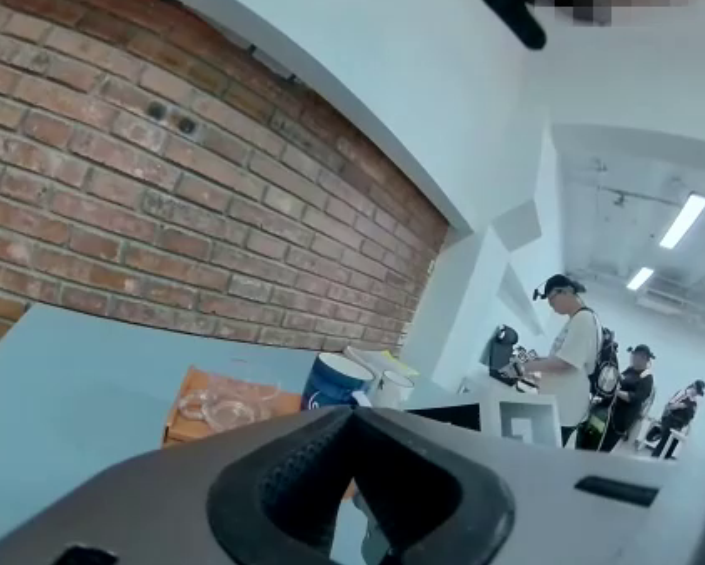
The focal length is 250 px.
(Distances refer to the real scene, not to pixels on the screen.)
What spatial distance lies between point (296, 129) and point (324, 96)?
0.11 meters

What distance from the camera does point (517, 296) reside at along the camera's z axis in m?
2.11

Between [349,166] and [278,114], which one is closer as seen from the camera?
[278,114]

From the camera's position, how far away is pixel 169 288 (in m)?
0.48

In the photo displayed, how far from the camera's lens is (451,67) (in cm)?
67.1

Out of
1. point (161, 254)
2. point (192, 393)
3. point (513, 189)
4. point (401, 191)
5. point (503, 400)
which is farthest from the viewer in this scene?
point (513, 189)

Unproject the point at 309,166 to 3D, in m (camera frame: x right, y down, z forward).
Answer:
(-0.110, -0.304, 0.622)

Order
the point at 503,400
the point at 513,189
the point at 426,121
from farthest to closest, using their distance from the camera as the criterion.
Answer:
the point at 513,189
the point at 426,121
the point at 503,400

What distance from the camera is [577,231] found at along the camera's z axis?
3066mm

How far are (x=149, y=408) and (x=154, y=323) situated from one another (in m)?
0.27

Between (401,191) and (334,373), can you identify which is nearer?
(334,373)

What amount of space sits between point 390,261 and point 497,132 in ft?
2.63

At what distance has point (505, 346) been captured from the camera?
7.157 feet

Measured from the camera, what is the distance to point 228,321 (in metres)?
0.58

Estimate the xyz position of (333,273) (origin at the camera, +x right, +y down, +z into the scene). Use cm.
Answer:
(-5.8, -2.8, 76.6)

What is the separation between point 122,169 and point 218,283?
1.036 ft

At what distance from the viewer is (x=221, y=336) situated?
0.58 metres

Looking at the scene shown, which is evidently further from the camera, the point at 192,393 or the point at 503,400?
the point at 192,393

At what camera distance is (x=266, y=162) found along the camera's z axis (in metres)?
0.55

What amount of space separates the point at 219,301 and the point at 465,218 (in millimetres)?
909

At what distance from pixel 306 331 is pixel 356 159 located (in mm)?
543

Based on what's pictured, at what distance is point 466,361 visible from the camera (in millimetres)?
1234

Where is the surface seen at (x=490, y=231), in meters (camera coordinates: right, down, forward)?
(0.615, -0.229, 1.044)
